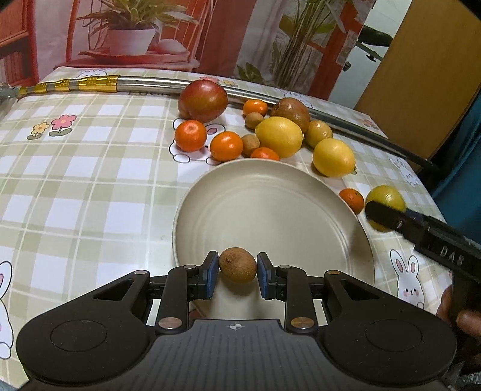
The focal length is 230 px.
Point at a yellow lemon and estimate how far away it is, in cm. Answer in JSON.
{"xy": [278, 133], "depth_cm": 26.3}
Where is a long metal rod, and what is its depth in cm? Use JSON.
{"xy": [114, 83], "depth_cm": 29.1}
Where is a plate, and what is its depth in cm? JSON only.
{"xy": [256, 205], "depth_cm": 22.5}
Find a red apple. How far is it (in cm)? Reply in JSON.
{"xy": [203, 101], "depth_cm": 26.5}
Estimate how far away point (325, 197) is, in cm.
24.3
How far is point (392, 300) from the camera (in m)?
0.062
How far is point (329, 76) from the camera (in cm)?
67.0
